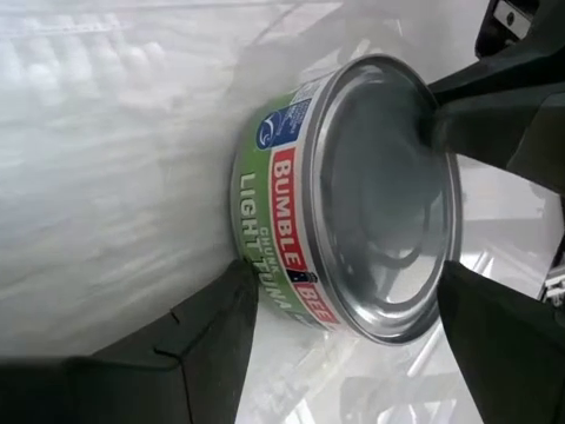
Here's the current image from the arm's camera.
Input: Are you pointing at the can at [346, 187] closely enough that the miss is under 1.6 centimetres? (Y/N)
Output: N
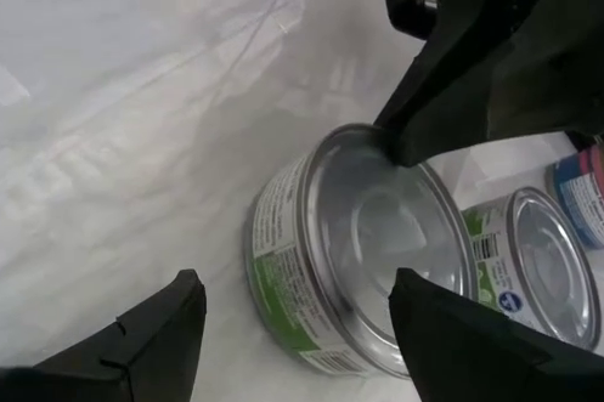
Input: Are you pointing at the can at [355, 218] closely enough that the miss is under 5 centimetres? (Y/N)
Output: Y
